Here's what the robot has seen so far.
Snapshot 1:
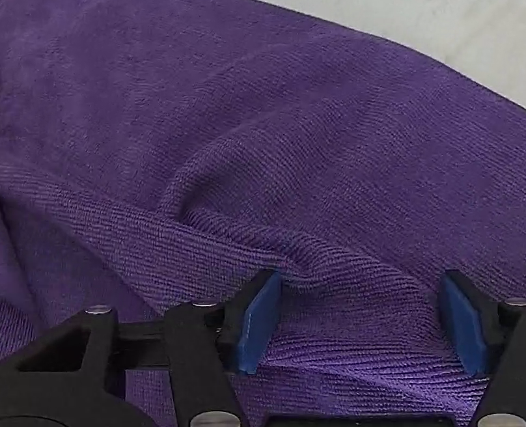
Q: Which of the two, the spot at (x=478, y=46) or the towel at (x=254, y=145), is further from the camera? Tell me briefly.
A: The spot at (x=478, y=46) is more distant.
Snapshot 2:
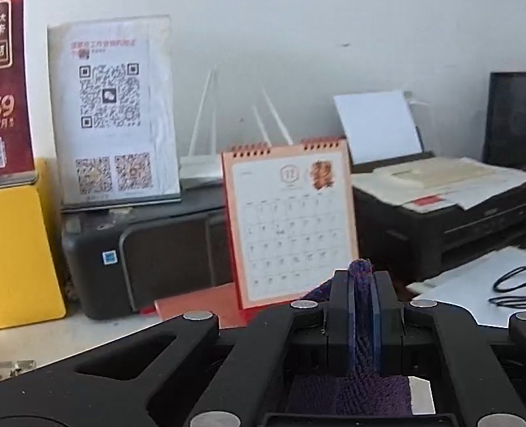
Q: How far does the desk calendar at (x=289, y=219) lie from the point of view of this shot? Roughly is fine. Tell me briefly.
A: It's 64 cm away.
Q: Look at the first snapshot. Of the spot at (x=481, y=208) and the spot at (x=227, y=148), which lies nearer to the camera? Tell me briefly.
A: The spot at (x=481, y=208), I think.
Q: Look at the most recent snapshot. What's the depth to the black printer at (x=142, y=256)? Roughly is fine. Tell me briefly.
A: Depth: 75 cm.
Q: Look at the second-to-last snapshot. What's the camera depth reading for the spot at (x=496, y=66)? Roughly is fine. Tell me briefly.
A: 20 cm.
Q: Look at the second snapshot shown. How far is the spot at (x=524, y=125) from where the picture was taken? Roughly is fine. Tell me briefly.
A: Depth: 129 cm.
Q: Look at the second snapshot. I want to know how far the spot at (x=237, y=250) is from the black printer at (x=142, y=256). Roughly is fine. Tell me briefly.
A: I'd say 19 cm.
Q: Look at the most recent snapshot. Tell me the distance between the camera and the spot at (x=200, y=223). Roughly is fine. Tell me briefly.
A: The spot at (x=200, y=223) sits about 76 cm away.
